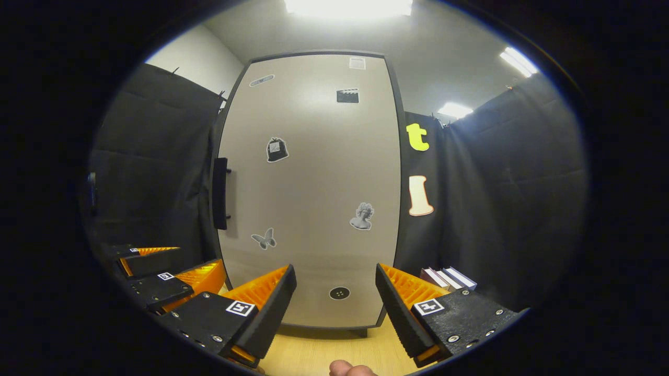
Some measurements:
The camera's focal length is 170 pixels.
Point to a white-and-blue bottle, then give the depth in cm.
I can't find the white-and-blue bottle in this picture.

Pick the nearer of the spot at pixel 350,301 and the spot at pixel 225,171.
Closer: the spot at pixel 225,171

